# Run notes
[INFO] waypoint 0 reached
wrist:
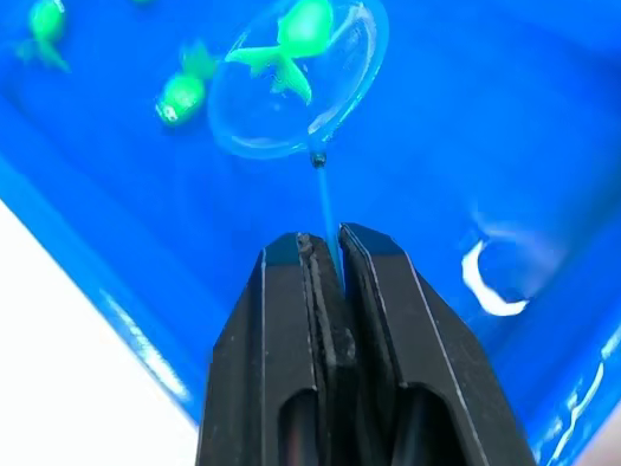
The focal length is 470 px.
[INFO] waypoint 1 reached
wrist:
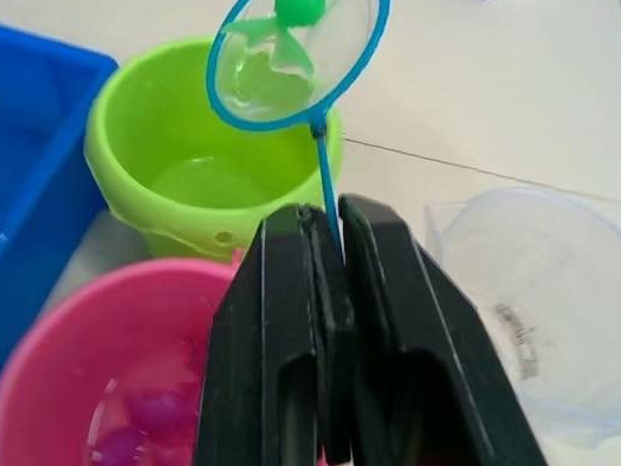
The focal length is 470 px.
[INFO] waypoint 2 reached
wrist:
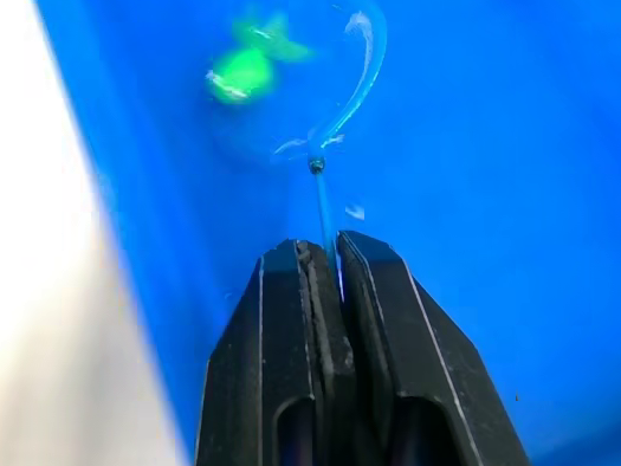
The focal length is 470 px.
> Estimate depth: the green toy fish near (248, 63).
14.3 centimetres.
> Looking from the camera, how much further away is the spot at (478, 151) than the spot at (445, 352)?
9.6 centimetres.
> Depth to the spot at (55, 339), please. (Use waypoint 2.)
14.1 centimetres.
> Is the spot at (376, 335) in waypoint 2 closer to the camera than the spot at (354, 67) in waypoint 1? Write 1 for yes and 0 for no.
1
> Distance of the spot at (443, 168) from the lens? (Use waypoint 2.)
15.5 centimetres.
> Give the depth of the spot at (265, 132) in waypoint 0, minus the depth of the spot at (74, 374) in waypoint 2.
4.2 centimetres.
